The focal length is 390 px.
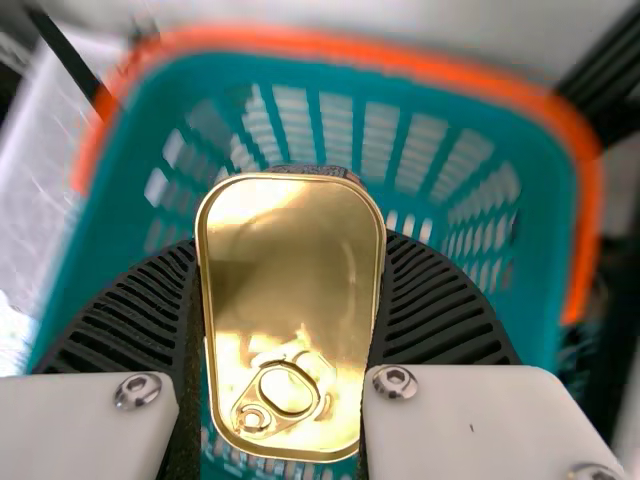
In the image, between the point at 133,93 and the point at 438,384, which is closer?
the point at 438,384

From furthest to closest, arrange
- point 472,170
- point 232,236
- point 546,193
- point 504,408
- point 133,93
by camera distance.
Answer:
point 472,170, point 133,93, point 546,193, point 232,236, point 504,408

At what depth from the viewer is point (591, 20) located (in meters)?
0.299

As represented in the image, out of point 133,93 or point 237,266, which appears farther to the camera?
point 133,93

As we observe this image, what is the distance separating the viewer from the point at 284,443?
127 mm

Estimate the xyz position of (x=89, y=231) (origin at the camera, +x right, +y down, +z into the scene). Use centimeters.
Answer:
(-13.8, -0.1, 23.1)

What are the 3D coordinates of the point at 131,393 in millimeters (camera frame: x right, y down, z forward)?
(-32, 27, 65)

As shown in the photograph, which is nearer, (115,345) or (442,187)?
(115,345)

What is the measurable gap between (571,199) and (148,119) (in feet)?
0.851

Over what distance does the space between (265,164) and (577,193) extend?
25.4 centimetres

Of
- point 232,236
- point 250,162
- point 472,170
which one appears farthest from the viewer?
point 250,162

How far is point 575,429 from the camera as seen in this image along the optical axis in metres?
0.059

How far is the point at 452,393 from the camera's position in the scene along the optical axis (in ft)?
0.215

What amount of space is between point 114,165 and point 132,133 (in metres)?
0.025

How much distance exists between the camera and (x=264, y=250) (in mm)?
114

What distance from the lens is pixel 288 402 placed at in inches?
4.86

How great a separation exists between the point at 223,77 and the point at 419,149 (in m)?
0.153

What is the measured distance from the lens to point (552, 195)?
21.1 cm

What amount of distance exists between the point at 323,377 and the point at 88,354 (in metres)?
0.067

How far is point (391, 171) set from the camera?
342 mm

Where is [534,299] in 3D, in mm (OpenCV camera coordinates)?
(112, 34, 203)

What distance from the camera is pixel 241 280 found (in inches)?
4.59

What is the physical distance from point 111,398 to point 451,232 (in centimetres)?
32.5
